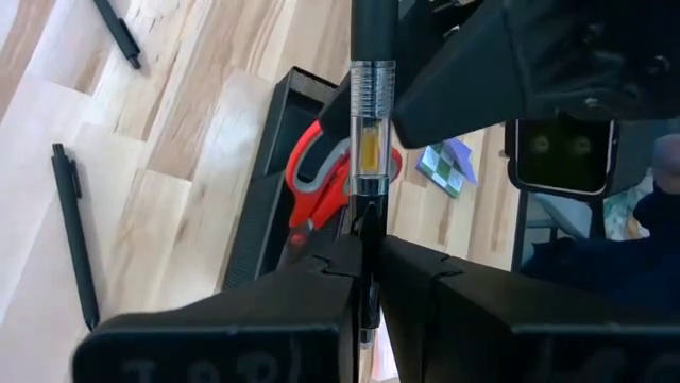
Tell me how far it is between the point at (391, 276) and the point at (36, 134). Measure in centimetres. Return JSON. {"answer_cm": 29.8}
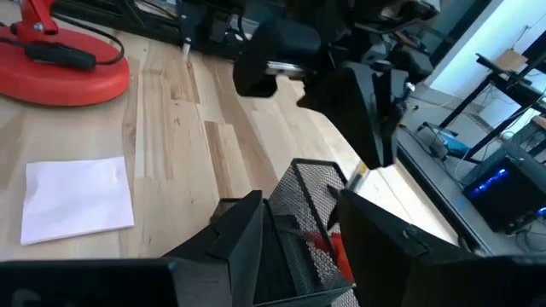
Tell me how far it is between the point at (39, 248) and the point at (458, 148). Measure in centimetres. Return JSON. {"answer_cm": 370.6}
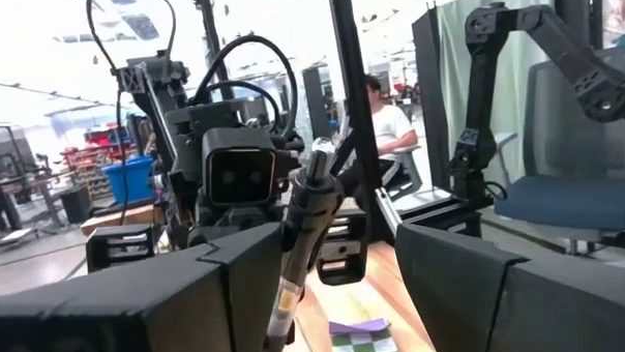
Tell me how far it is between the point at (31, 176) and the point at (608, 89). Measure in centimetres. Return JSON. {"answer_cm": 575.1}
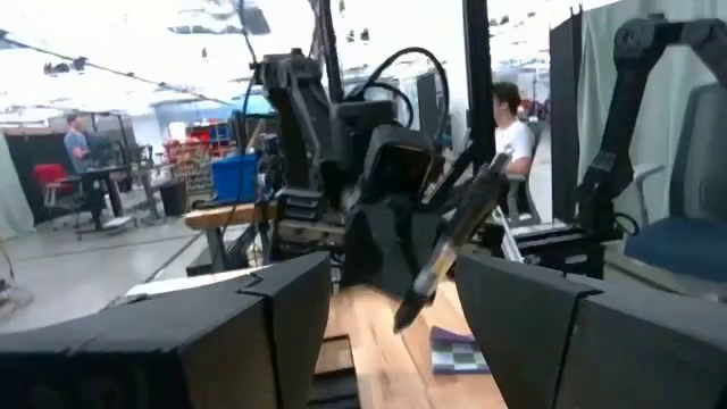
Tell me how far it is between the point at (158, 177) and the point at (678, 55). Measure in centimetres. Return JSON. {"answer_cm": 546.3}
